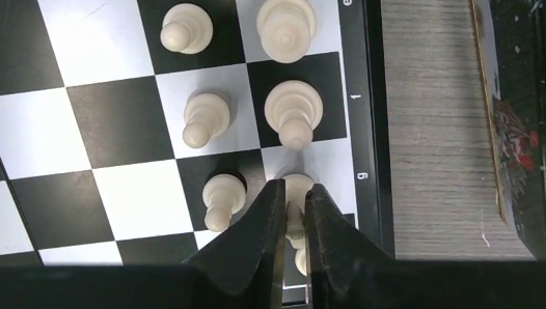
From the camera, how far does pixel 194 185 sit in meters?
0.172

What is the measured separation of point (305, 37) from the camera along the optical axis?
13.7 cm

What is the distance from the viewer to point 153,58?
0.502ft

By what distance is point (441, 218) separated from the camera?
7.58 inches

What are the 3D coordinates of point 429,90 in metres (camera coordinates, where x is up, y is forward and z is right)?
(0.025, 0.170, 0.061)

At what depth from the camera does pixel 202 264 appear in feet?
0.266

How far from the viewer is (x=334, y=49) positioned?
5.87 inches

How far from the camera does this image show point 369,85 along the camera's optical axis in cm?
15.4

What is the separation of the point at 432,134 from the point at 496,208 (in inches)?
1.88

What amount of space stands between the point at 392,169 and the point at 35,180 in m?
0.138

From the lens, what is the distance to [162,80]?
0.156 meters

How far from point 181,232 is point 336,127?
7.4 centimetres

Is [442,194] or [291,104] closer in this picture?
[291,104]

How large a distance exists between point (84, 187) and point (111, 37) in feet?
0.191

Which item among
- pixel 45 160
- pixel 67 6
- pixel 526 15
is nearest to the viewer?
pixel 526 15

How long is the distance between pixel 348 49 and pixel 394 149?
0.172ft

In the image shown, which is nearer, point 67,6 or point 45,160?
point 67,6

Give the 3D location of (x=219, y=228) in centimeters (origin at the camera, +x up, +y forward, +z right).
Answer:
(-2.6, 16.1, -1.8)

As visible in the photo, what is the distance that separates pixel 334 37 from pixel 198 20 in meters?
0.044

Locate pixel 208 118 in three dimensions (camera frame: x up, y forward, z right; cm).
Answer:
(1.2, 14.9, -2.1)

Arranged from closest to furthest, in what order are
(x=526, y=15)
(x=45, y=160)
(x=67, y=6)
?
(x=526, y=15), (x=67, y=6), (x=45, y=160)

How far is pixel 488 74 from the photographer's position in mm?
162

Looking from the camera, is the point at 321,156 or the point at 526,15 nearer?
the point at 526,15
